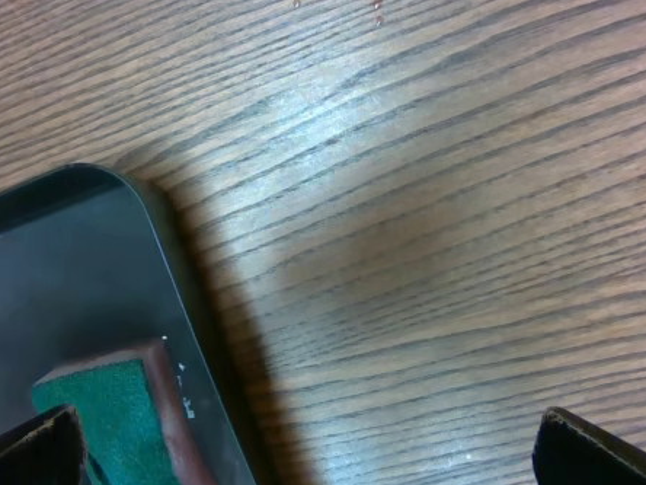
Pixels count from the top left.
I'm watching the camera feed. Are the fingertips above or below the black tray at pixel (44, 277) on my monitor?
Below.
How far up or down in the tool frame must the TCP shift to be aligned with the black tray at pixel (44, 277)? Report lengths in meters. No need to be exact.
0.03 meters down.
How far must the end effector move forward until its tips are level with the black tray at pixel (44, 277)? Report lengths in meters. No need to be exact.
0.13 meters.
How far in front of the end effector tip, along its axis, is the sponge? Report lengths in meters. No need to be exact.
0.08 meters.
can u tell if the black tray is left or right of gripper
Left.
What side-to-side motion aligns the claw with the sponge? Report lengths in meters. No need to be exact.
0.07 meters to the left.
